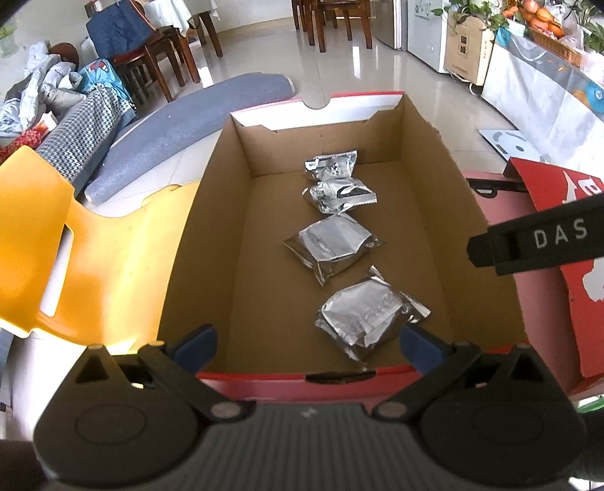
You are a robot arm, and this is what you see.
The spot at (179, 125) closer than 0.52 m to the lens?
No
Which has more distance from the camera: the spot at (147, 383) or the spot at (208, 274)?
The spot at (208, 274)
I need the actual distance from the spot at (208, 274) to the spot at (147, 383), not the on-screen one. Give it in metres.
0.170 m
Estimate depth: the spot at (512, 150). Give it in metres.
0.776 m
